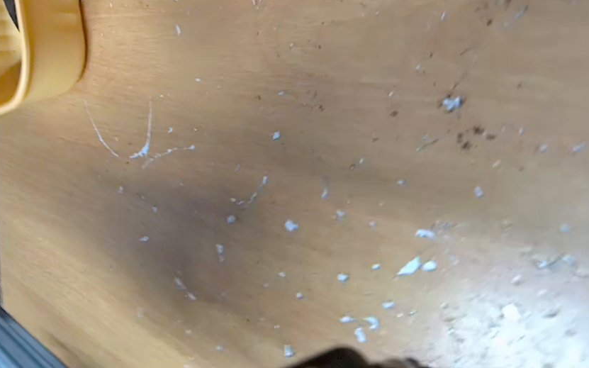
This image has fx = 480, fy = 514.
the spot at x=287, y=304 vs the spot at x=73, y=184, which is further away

The spot at x=73, y=184.

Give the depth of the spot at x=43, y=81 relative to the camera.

358 millimeters.

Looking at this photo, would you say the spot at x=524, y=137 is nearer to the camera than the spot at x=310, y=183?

Yep.

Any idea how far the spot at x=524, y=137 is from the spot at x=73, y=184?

386 millimeters.

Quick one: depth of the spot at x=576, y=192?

220 millimeters.

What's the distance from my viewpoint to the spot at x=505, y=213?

236 millimeters.

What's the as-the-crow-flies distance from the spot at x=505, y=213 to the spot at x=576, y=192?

28 millimeters.

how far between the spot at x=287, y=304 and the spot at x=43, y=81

253 millimeters.

